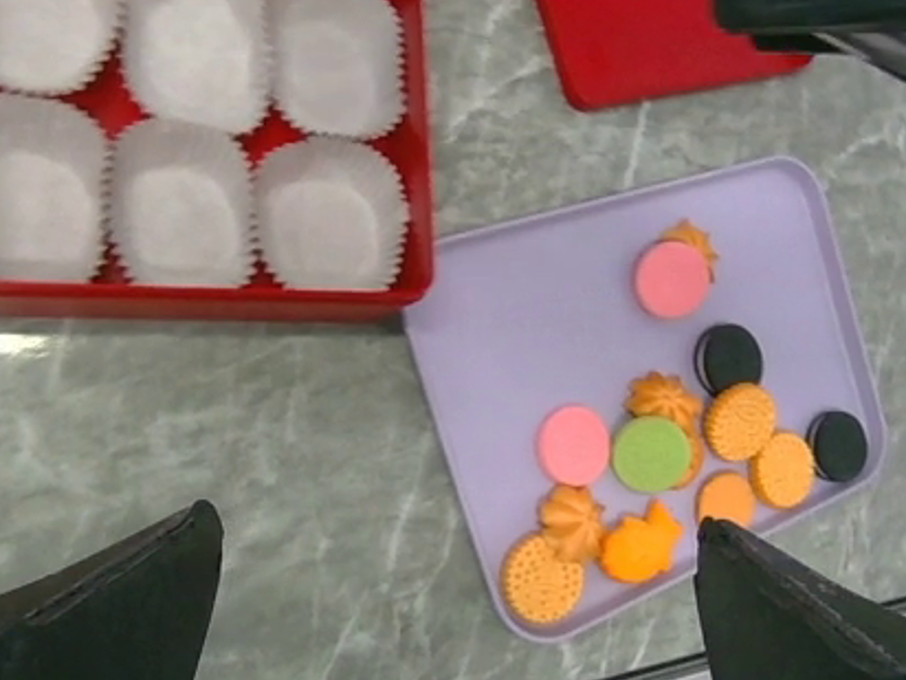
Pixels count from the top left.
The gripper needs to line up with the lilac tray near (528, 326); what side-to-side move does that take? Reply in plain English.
24 mm to the right to line up with the lilac tray near (528, 326).

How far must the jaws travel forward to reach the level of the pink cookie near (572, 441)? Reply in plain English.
215 mm ahead.

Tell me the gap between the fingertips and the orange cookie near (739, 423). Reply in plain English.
394 mm in a straight line.

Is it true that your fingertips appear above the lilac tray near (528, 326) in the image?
No.

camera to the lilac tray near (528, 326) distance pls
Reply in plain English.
Its depth is about 470 mm.

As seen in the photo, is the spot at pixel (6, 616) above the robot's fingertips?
No.

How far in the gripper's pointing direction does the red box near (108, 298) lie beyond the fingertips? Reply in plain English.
170 mm from the fingertips.

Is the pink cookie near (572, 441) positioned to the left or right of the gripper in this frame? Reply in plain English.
Going by the photo, right.

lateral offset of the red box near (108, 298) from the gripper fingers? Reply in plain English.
For the red box near (108, 298): 146 mm to the left.

